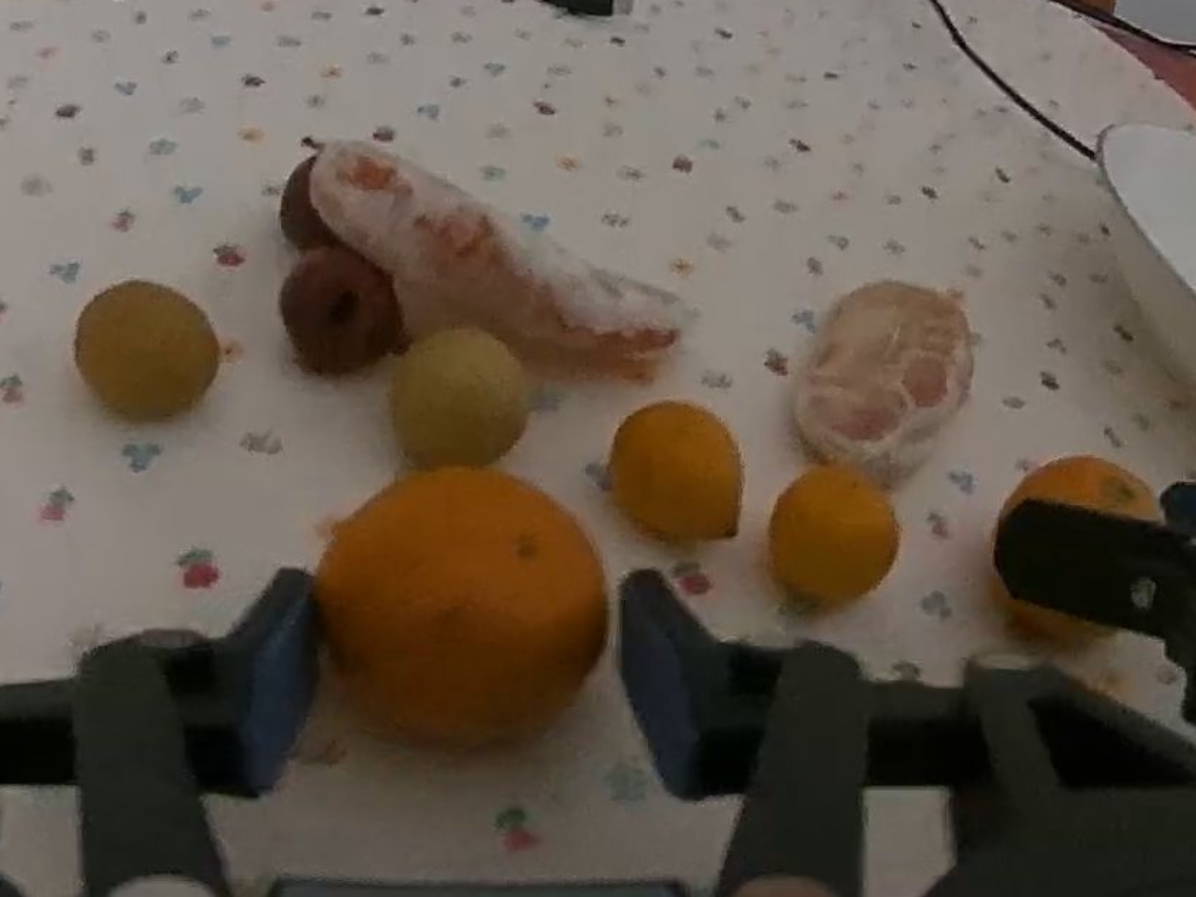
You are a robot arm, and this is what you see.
Query: The dark brown fruit at (340, 306): how wide?
Result: 0.9 inches.
Query: The brown-green round fruit at (141, 337): how wide?
Options: 1.1 inches | 0.6 inches | 0.3 inches
Result: 1.1 inches
Query: How far does the brown-green round fruit at (141, 337) sit from the large orange at (459, 590)?
Options: 5.4 inches | 3.3 inches
Result: 3.3 inches
